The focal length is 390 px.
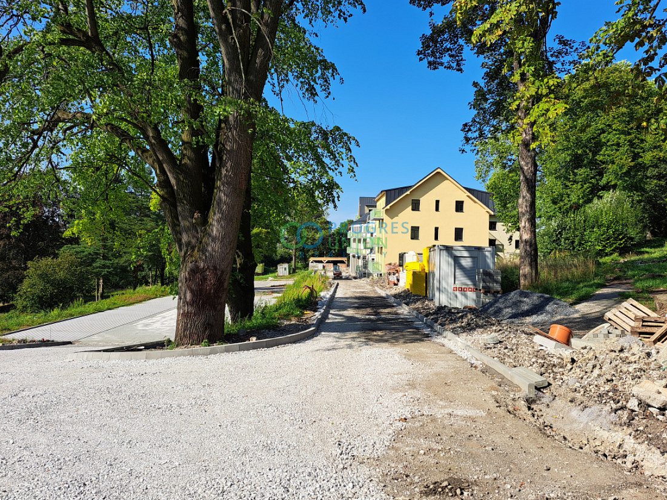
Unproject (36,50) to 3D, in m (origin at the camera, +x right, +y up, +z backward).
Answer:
(-5.44, 3.66, -7.25)

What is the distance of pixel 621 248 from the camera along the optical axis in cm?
2366

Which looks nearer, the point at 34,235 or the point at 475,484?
the point at 475,484

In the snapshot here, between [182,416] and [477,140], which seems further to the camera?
[477,140]

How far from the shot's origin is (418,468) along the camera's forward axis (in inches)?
132

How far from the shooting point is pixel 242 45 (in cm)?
837

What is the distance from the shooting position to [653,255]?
1916cm

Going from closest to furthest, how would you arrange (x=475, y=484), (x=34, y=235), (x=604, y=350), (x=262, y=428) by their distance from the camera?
(x=475, y=484) < (x=262, y=428) < (x=604, y=350) < (x=34, y=235)

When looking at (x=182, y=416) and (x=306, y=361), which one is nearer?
(x=182, y=416)

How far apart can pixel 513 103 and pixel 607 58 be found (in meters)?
1.65

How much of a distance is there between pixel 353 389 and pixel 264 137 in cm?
633

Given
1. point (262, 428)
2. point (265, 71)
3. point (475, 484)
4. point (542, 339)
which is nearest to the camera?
point (475, 484)

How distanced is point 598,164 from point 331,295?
27554mm

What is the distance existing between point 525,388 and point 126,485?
184 inches

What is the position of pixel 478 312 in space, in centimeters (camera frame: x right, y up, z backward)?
(436, -186, -1173)

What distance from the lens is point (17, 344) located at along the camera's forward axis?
1015 centimetres

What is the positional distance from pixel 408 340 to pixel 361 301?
963 centimetres

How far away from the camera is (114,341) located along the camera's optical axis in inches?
424

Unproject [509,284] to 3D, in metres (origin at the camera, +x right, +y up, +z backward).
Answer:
(6.57, -1.27, -14.53)

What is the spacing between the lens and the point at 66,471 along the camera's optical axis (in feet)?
10.6

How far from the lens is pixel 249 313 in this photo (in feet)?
36.8

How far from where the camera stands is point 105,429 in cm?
407

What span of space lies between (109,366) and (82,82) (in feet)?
17.0
